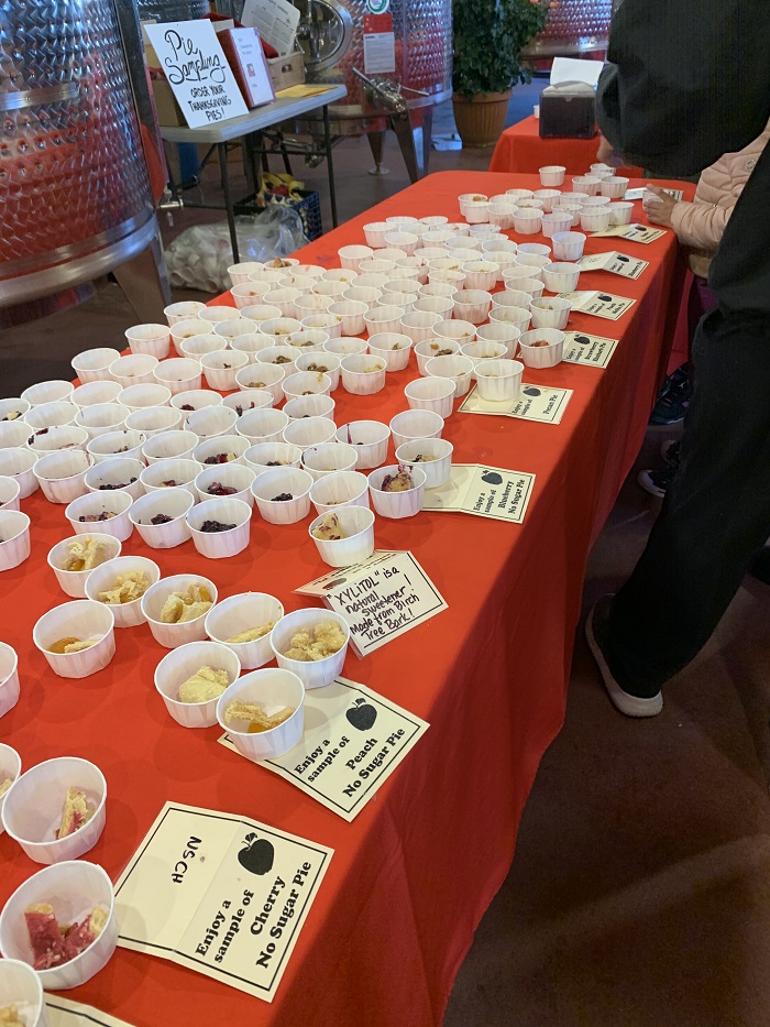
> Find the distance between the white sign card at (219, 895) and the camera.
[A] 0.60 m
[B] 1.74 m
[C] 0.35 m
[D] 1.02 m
A
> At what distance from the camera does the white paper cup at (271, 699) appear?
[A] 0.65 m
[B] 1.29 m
A
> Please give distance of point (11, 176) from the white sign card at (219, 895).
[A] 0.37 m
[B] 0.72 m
B
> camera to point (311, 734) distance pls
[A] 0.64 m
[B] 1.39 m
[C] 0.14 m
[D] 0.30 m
A
